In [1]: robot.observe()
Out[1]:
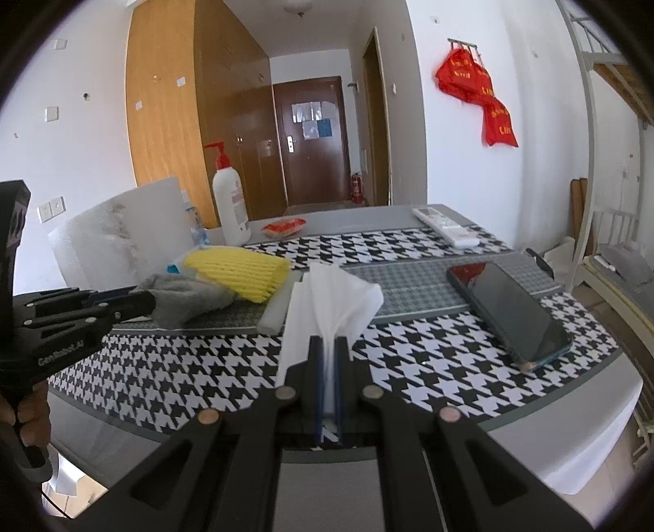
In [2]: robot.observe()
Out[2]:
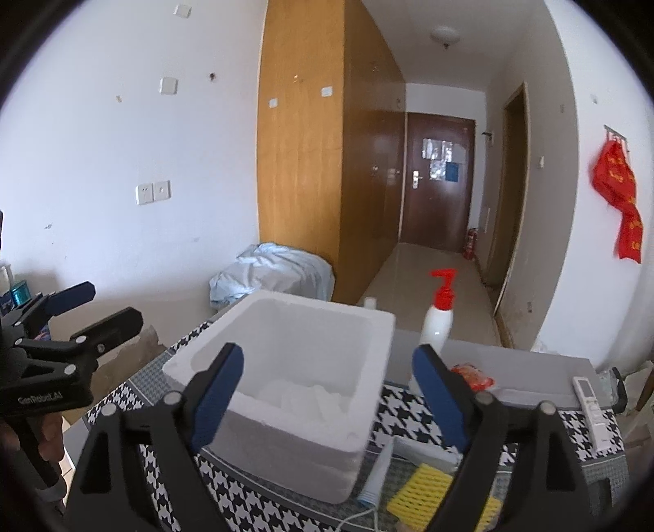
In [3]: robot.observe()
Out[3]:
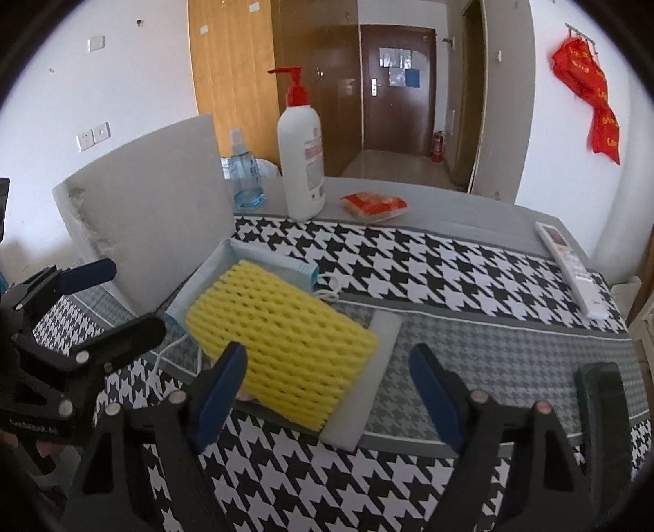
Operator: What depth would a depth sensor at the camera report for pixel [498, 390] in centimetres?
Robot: 14 cm.
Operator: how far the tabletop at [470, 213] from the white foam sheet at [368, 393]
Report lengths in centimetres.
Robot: 31 cm.
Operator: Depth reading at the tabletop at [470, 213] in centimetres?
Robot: 33 cm.
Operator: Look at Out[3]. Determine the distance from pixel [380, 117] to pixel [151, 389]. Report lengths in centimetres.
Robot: 381 cm.
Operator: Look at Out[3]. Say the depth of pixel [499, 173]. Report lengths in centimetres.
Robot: 113 cm.
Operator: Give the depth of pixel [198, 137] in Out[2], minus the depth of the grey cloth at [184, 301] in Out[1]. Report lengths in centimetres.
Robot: 82 cm.
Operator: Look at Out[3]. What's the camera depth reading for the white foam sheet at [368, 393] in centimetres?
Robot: 14 cm.
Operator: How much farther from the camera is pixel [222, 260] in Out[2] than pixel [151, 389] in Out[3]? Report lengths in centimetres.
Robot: 125 cm.
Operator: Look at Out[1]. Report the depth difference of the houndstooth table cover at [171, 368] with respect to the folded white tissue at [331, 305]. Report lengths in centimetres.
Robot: 4 cm.
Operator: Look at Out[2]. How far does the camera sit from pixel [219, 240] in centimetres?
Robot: 134 cm.
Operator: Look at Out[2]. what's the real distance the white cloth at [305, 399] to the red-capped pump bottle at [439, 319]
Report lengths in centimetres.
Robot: 20 cm.
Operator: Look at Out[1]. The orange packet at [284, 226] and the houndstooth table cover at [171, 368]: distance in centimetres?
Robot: 31 cm.
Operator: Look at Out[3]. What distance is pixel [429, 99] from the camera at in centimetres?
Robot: 258 cm.
